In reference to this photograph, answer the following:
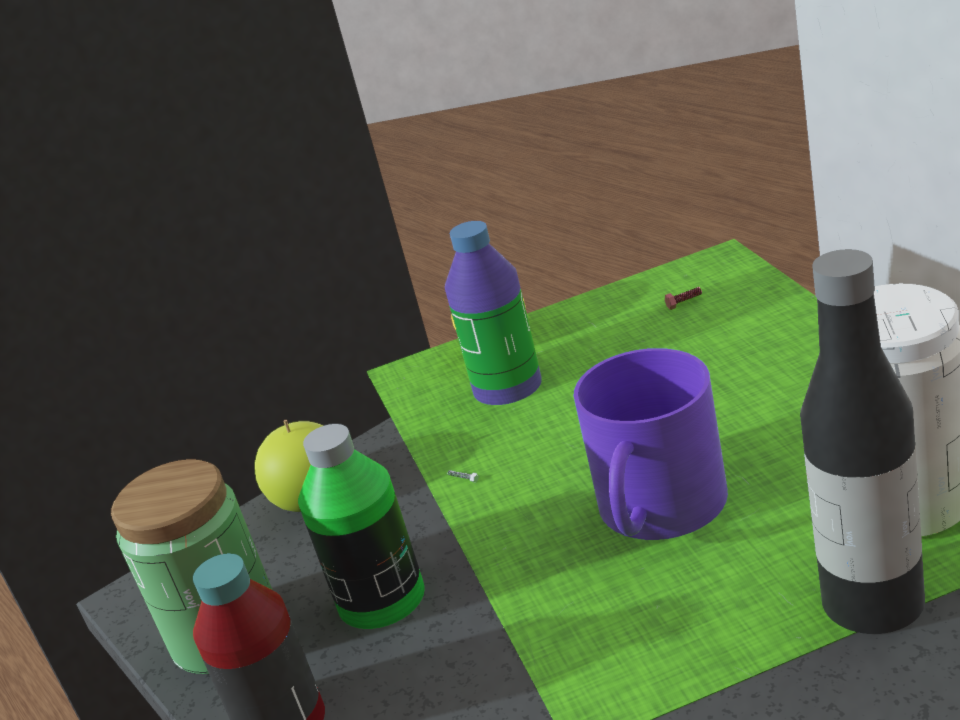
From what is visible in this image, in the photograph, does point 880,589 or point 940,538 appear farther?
point 940,538

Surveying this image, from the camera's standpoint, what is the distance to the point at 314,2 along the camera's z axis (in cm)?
130.6

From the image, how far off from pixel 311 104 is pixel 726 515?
70.3 centimetres

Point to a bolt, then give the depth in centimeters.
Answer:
[681, 297], 111.6 centimeters

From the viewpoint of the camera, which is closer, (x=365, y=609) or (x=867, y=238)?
(x=365, y=609)

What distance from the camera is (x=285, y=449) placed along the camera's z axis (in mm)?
942

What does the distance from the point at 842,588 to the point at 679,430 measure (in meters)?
0.145

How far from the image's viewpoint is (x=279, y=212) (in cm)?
135.1

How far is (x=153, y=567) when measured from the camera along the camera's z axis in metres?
0.786

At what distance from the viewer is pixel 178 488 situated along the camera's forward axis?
2.637 ft

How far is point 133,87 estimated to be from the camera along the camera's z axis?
1217 mm

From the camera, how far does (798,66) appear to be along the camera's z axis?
356.8 centimetres

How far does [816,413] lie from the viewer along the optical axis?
680mm

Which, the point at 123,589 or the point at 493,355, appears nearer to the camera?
the point at 123,589

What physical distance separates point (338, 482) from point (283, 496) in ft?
0.530

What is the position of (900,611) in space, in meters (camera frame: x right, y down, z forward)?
(0.244, 0.146, 0.728)

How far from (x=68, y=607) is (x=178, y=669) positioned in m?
0.540

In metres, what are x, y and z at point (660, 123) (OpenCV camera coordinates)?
(0.493, -0.646, 3.430)
